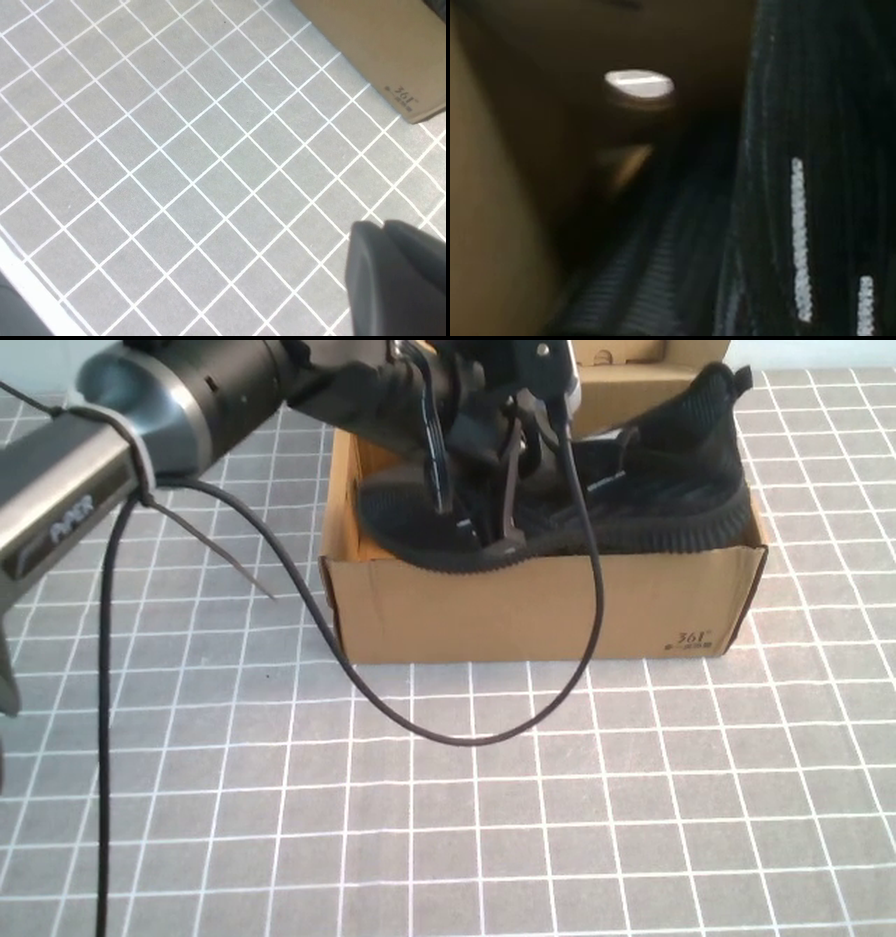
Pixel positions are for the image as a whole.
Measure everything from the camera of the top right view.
Given the shoe at (856, 221) and pixel (646, 35), return the one closer to the camera. Answer: The shoe at (856, 221)
Looking at this photo, what's the depth of pixel (545, 42) (cm)? Answer: About 31.6cm
Which is the more distant of pixel (573, 309) and pixel (512, 156)? Answer: Pixel (512, 156)
what depth is pixel (706, 131) at
I need it in cm. Answer: About 31.2cm
From where this photo was taken, how far away is pixel (726, 195) (cm)? Answer: About 29.1cm
What is the Euclidean distance between pixel (545, 42) and the shoe at (856, 221) (cm)? Answer: About 20.5cm
What's the range from the camera to pixel (492, 105) (cm)? Answer: About 31.6cm
